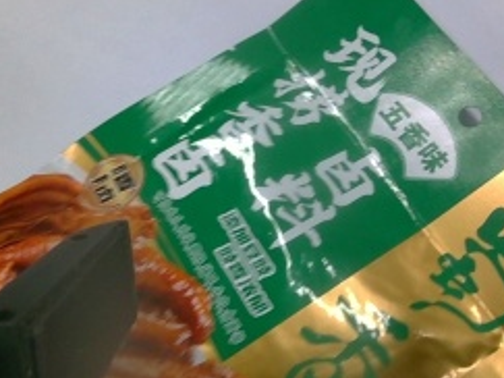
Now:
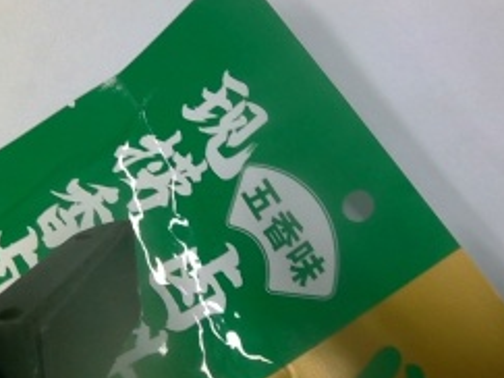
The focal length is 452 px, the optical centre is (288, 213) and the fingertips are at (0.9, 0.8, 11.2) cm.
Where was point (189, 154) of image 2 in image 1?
[333, 86]
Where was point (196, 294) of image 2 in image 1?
[351, 181]
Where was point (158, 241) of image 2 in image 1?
[317, 146]
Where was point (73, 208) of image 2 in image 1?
[247, 122]
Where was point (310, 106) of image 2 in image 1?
[428, 51]
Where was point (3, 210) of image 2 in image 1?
[186, 124]
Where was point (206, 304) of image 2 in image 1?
[359, 188]
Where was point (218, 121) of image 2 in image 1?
[355, 62]
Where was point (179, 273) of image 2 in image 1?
[336, 167]
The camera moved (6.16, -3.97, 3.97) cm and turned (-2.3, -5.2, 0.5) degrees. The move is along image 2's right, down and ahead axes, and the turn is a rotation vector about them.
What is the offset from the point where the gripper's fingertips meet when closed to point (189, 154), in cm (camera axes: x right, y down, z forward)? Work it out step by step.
In image 1: (333, 86)
Lens distortion: small
Corrected for the turn = (333, 86) rotated by (2.3, 5.2, -0.5) degrees = (375, 64)
Parallax in x = 375 - 189 = 186 px
Pixels from centre = 375 - 288 = 87 px
Depth = (focal length · move right - pixels from centre · move ahead) / parallax = (452 · 6.16 - 87 · 3.97) / 186 = (2784.32 - 345.39) / 186 = 2438.93 / 186 = 13.1 cm
Right of the camera = (x - centre x) · depth / focal length = (189 - 288) · 13.1 / 452 = -2.9 cm
Down from the camera = (y - centre y) · depth / focal length = (154 - 213) · 13.1 / 452 = -1.7 cm
Offset = (right, down, depth) - fingertips = (-2.9, -1.7, 13.1) - (0.9, 0.8, 11.2) = (-3.8, -2.5, 1.9) cm
Is that point where the fingertips would close? no
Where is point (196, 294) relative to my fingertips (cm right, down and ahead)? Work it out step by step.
In image 1: (351, 181)
Lens distortion: small
Corrected for the turn = (351, 181) rotated by (2.3, 5.2, -0.5) degrees = (393, 161)
Parallax in x = 393 - 196 = 197 px
Pixels from centre = 393 - 288 = 105 px
Depth = (focal length · move right - pixels from centre · move ahead) / parallax = (452 · 6.16 - 105 · 3.97) / 197 = (2784.32 - 416.85) / 197 = 2367.47 / 197 = 12.0 cm
Right of the camera = (x - centre x) · depth / focal length = (196 - 288) · 12.0 / 452 = -2.4 cm
Down from the camera = (y - centre y) · depth / focal length = (294 - 213) · 12.0 / 452 = 2.2 cm
Offset = (right, down, depth) - fingertips = (-2.4, 2.2, 12.0) - (0.9, 0.8, 11.2) = (-3.3, 1.4, 0.8) cm
Is that point where the fingertips would close? maybe
